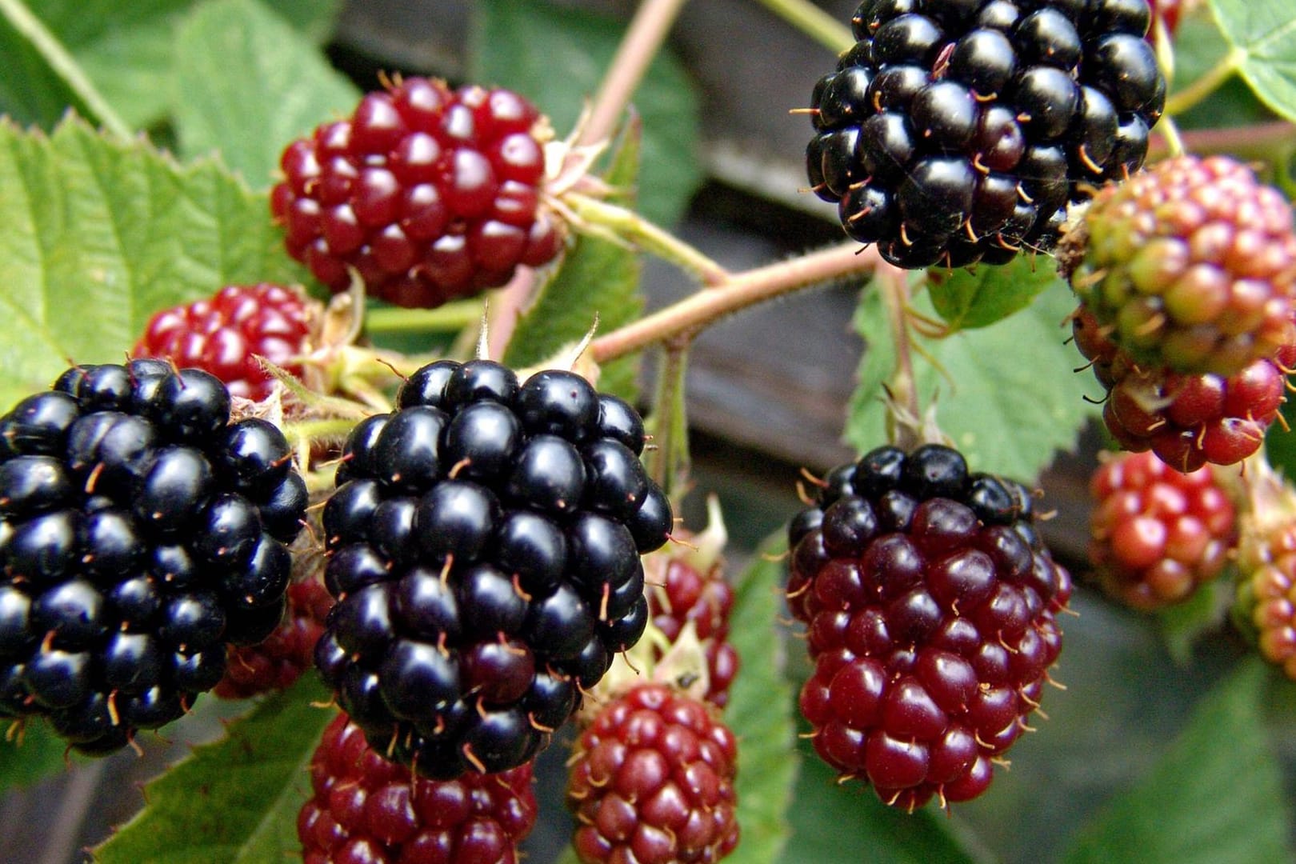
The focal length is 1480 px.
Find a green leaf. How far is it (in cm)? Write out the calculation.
Position in the image: (587, 294)
Endpoints: (549, 359), (637, 126)
Size in pixels = sqrt((637 - 549)**2 + (359 - 126)**2) = 249 px
Actual size ~ 1.8 cm
Distance from the camera = focal length * actual size / size in pixels = 1480 * 1.8 / 249 = 10.7 cm
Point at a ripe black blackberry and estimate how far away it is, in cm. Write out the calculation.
Position in the image: (484, 562)
Endpoints: (418, 772), (550, 372)
Size in pixels = sqrt((550 - 418)**2 + (772 - 372)**2) = 421 px
Actual size ~ 2.1 cm
Distance from the camera = focal length * actual size / size in pixels = 1480 * 2.1 / 421 = 7.4 cm
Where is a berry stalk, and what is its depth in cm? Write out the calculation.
Position in the image: (735, 297)
Endpoints: (590, 351), (875, 248)
Size in pixels = sqrt((875 - 590)**2 + (351 - 248)**2) = 303 px
Actual size ~ 2.0 cm
Distance from the camera = focal length * actual size / size in pixels = 1480 * 2.0 / 303 = 9.8 cm
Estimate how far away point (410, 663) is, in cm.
7.2
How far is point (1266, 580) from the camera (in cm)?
10.4
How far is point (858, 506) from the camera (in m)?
0.09
